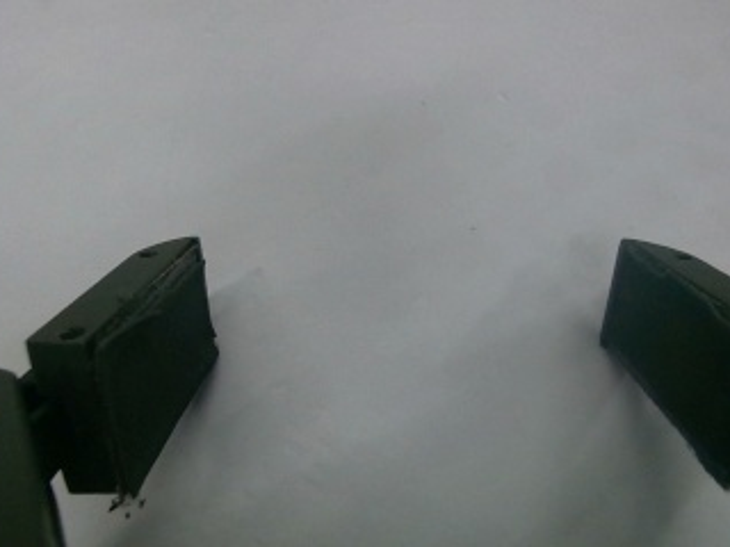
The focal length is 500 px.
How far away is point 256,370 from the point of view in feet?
0.324

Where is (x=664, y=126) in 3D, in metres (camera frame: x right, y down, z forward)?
(0.078, -0.038, 0.126)

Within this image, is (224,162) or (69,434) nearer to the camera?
(69,434)

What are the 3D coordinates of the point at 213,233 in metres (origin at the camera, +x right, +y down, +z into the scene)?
(-0.034, -0.009, 0.111)

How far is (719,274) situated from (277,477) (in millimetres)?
81

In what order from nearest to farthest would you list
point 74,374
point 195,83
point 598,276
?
point 74,374 < point 598,276 < point 195,83

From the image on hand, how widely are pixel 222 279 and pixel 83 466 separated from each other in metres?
0.049

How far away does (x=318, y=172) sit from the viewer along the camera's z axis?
11.9cm

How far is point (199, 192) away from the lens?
0.116m

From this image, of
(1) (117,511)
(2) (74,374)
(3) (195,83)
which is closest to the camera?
(2) (74,374)

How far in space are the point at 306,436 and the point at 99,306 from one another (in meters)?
0.044

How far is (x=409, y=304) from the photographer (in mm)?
105

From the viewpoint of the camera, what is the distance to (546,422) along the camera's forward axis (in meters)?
0.094

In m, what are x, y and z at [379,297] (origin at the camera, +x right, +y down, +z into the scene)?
(0.003, 0.005, 0.105)

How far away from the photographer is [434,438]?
0.306 ft

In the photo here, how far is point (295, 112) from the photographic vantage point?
0.414 ft

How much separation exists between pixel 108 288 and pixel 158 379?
0.015m

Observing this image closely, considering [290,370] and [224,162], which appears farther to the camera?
[224,162]

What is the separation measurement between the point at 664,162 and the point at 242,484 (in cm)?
12.1

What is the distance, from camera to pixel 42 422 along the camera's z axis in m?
0.061

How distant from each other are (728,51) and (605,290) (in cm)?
9.0

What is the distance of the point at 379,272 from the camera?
108 mm

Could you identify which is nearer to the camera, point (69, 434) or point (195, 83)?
point (69, 434)
